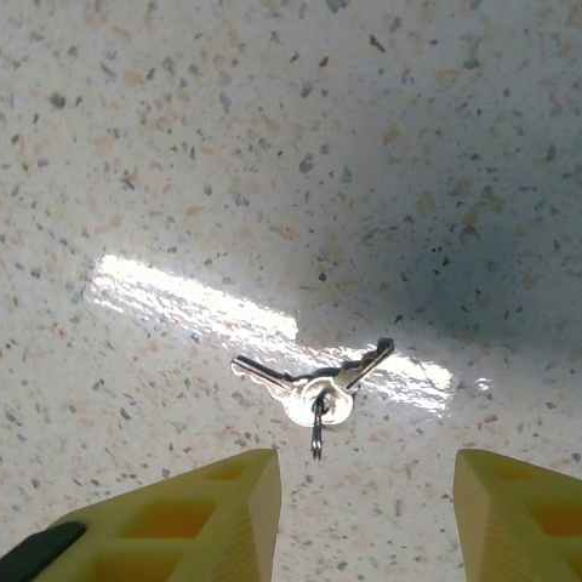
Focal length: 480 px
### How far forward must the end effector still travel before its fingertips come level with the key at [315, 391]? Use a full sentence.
Looking down the gripper's axis, the fingertips are behind the key at [315, 391] by 3.7 centimetres.

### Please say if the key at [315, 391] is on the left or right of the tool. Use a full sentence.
To line up with the key at [315, 391], the gripper must shift left.

